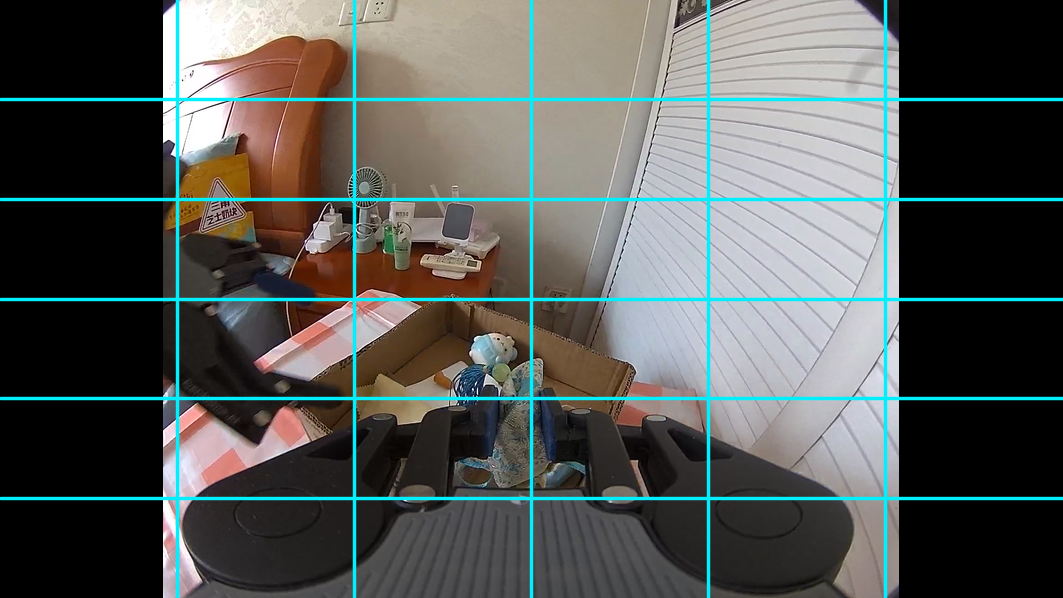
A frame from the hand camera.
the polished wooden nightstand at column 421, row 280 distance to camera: 0.72 meters
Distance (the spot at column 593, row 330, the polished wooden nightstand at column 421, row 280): 0.58 meters
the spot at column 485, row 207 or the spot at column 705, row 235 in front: The spot at column 705, row 235
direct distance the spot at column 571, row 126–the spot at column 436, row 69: 0.40 meters
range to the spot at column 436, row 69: 0.72 meters
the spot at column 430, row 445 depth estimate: 0.08 meters
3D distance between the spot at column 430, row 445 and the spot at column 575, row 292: 1.03 meters
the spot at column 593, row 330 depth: 1.07 meters
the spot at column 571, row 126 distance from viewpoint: 0.81 meters
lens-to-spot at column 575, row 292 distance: 1.08 meters
